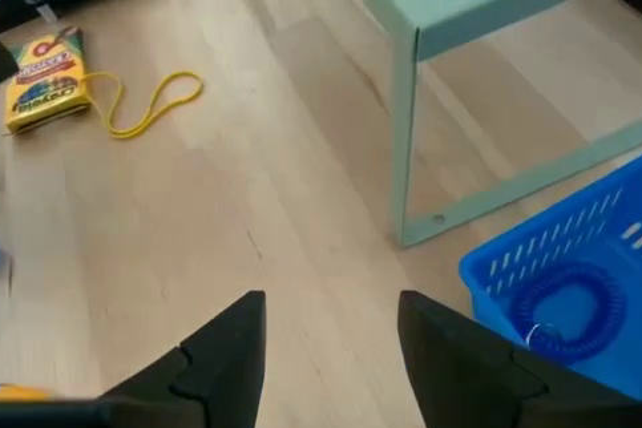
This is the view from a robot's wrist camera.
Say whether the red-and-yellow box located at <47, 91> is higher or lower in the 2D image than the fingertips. higher
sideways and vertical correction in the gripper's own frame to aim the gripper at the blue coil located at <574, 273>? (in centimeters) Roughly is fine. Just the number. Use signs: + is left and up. -14, -4
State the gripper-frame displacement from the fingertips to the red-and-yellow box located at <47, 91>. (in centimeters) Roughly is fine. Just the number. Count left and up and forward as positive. 22, 4, 29
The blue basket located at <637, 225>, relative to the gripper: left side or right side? right
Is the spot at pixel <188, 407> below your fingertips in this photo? yes
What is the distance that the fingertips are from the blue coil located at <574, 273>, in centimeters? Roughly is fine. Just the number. 18
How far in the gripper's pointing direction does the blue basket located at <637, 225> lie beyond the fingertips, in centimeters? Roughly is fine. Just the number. 11
